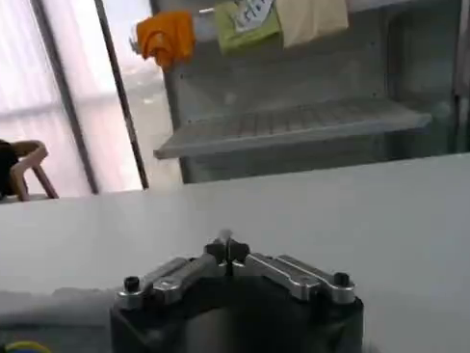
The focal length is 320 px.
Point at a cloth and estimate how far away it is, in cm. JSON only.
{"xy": [167, 38], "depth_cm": 99.3}
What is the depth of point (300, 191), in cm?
47.3
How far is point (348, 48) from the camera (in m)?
1.256
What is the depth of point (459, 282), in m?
0.259
